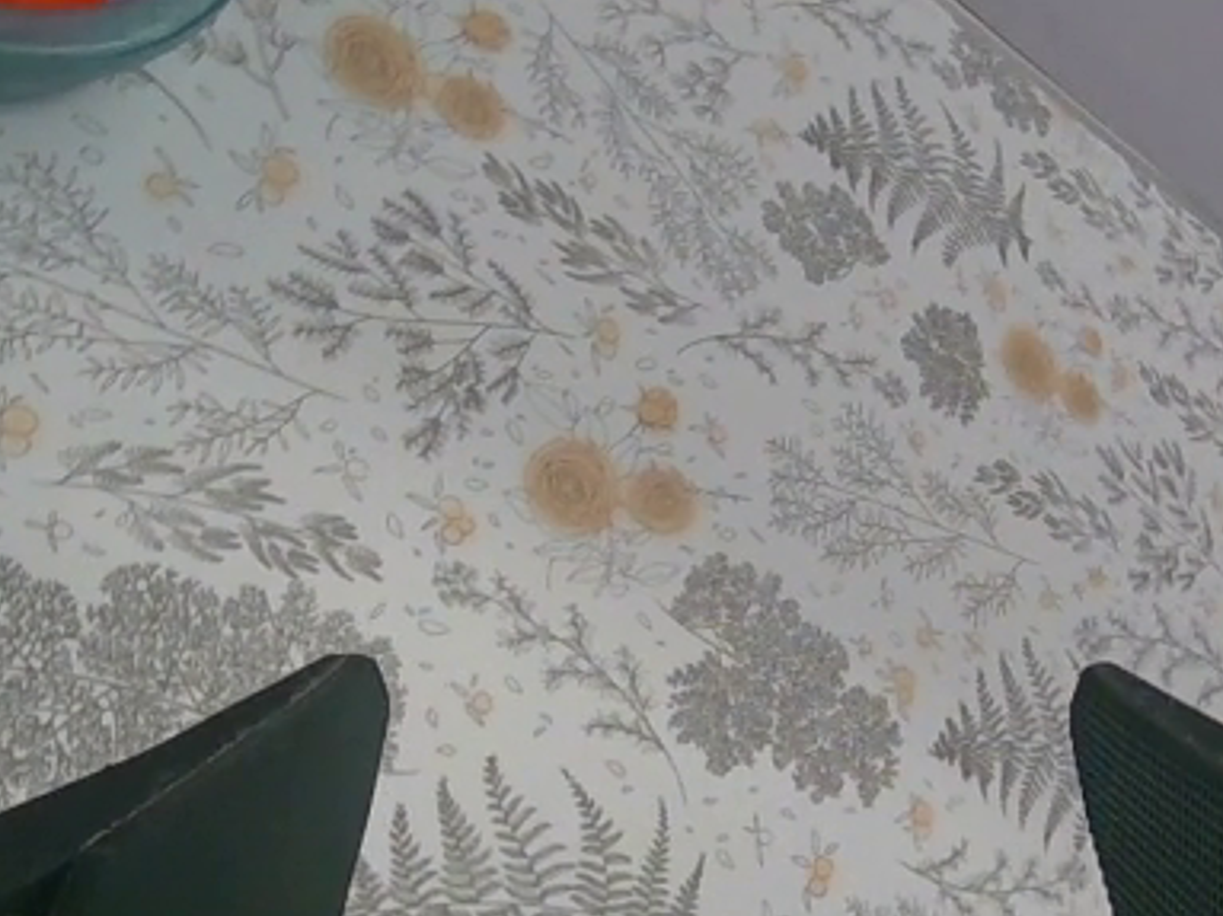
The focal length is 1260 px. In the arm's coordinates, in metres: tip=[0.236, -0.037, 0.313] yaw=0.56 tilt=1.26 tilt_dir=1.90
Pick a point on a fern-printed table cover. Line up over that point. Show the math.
Fern-printed table cover: at (595, 311)
Going straight down, the gripper lands at: (166, 834)
Error right in the image: about 0.136 m
Error up in the image: about 0.217 m
Image right, in the arm's axes = (cos(yaw), sin(yaw)) = (cos(0.56), sin(0.56)) = (0.847, 0.531)
Image up, in the arm's axes = (-sin(yaw), cos(yaw)) = (-0.531, 0.847)
Move = error right * image right + error up * image up = 0.136 * (0.847, 0.531) + 0.217 * (-0.531, 0.847) = (0.000, 0.256) m
Target = tip + move = (0.236, -0.037) + (0.000, 0.256) = (0.236, 0.219) m
Length of the move = sqrt(0.000^2 + 0.256^2) = 0.256 m
Lined up before moving (within 0.02 m)? 0.256 >= 0.02, so no
